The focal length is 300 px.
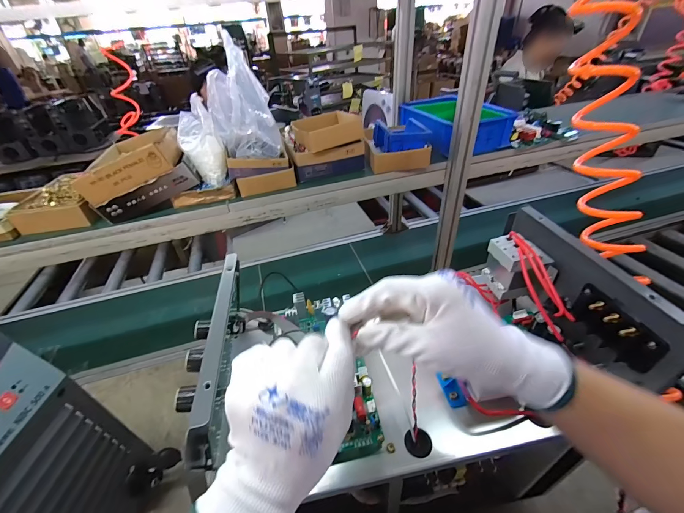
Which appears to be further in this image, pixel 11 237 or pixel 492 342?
pixel 11 237

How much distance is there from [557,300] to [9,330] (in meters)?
1.225

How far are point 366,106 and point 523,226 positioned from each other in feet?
5.688

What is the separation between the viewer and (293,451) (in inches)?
7.13

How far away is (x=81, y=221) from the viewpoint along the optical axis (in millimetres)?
639

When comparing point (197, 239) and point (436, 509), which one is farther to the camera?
point (197, 239)

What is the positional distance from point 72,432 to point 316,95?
197.1 cm

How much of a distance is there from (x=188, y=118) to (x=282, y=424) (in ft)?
2.459

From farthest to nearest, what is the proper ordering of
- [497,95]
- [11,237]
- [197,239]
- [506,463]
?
[497,95], [197,239], [11,237], [506,463]

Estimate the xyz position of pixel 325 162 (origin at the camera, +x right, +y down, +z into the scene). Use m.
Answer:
(-0.040, -0.223, 0.702)

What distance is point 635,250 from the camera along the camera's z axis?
1.182 feet

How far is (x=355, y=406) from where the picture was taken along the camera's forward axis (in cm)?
32.8

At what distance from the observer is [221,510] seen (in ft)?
0.617

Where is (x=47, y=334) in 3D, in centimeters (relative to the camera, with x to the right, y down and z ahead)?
(-85.5, 22.7, 86.1)

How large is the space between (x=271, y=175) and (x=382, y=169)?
0.267 m

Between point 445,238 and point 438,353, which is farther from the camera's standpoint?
point 445,238

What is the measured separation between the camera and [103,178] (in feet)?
1.853

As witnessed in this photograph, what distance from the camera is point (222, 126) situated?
2.149ft

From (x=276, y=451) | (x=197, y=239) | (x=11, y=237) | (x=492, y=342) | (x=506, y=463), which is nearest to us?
(x=276, y=451)

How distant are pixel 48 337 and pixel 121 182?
0.639m

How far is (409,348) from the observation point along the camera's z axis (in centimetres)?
22.0

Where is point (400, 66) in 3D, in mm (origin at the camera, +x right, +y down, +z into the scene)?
(176, -572, 895)

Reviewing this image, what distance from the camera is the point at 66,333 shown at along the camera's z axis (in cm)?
90.2
